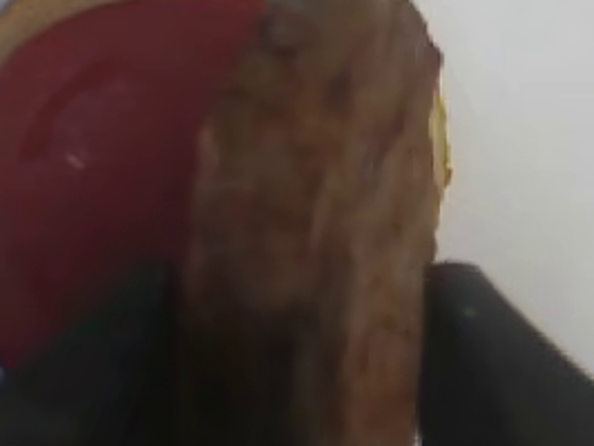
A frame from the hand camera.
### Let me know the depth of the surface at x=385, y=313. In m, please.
Approximately 0.103 meters.

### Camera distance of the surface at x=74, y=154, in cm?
Roughly 18.7 centimeters from the viewpoint.

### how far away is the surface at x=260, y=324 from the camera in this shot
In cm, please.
I'd estimate 10.7 centimeters.

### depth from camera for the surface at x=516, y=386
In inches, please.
About 3.5 inches.

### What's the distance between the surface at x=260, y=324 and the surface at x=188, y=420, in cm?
They're about 2.4 centimeters apart.

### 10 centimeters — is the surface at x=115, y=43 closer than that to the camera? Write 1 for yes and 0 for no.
0

